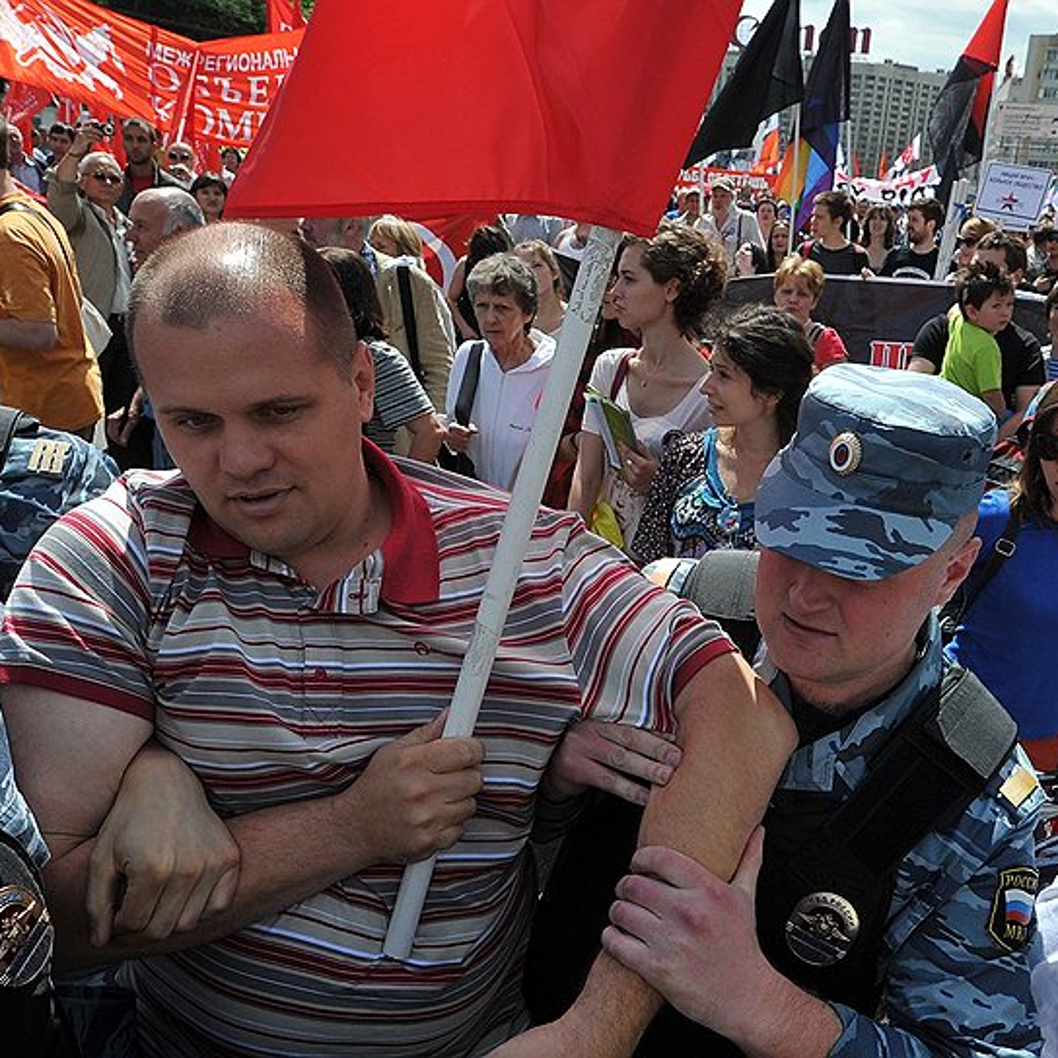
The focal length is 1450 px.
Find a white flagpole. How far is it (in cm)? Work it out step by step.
Location: (514, 543)
Opposite edges: (391, 957), (607, 228)
Size in pixels = sqrt((607 - 391)**2 + (957 - 228)**2) = 760 px
Actual size ~ 68.0 cm
Distance from the camera = focal length * actual size / size in pixels = 1450 * 68.0 / 760 = 129.7 cm
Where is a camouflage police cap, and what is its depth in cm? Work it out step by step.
Location: (876, 471)
Opposite edges: (769, 547), (975, 399)
Size in pixels = sqrt((975 - 769)**2 + (547 - 399)**2) = 254 px
Actual size ~ 24.4 cm
Distance from the camera = focal length * actual size / size in pixels = 1450 * 24.4 / 254 = 139.3 cm
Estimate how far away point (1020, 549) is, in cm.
263.2
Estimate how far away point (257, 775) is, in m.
1.302
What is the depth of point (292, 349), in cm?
131.6
